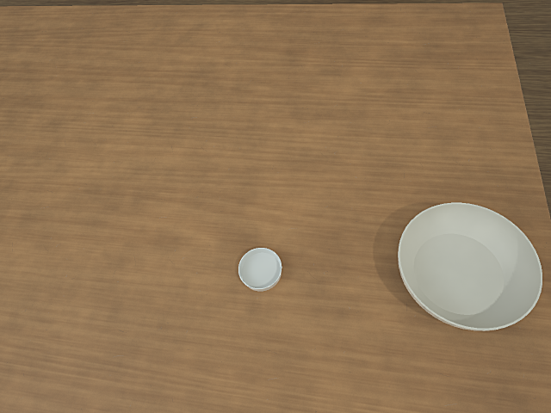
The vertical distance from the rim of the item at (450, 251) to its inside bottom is 4.0 centimeters.
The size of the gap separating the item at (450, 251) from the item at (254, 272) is 15.4 centimeters.
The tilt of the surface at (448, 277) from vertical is 90°.
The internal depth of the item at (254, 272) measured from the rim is 1.2 centimeters.
